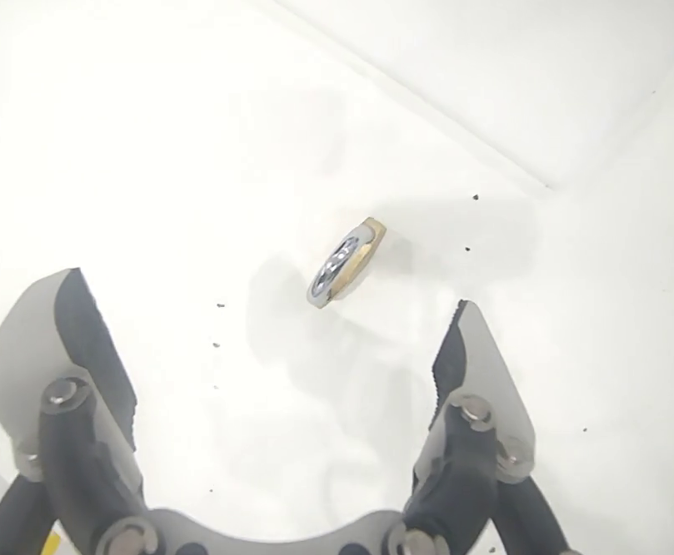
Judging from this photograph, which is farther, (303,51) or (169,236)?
(169,236)

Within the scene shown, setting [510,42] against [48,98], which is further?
[48,98]

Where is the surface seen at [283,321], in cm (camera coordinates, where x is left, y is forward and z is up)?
(2.8, 21.0, -2.3)

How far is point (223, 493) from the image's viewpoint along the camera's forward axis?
0.741 ft

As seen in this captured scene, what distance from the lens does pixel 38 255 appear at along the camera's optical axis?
24.0 cm

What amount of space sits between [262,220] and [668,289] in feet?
0.602

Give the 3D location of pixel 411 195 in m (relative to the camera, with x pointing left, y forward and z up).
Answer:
(-0.034, 0.194, 0.038)

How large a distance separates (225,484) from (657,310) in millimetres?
233

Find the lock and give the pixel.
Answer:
(346,262)

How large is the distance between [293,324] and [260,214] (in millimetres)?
61

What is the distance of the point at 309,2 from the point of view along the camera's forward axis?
0.637ft

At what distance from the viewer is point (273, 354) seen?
8.39 inches

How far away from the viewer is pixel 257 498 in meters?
0.222

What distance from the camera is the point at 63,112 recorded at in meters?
0.228

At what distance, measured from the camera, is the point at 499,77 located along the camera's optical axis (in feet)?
0.599

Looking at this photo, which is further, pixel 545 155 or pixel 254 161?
pixel 254 161

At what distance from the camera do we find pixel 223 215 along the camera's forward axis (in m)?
0.212

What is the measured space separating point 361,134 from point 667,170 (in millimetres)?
128
